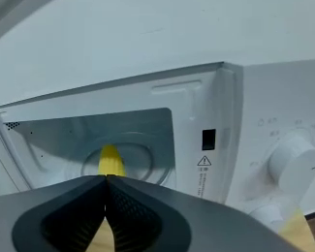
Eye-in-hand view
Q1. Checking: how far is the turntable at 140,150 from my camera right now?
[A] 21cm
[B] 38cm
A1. B

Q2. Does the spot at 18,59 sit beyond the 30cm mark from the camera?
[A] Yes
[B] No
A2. A

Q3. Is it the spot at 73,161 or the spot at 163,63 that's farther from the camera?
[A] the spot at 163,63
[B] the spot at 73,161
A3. A

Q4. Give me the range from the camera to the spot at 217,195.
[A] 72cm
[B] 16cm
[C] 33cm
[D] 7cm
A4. B

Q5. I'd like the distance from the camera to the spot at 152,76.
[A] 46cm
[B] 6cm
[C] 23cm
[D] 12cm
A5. D

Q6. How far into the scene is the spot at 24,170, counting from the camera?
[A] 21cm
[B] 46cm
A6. A

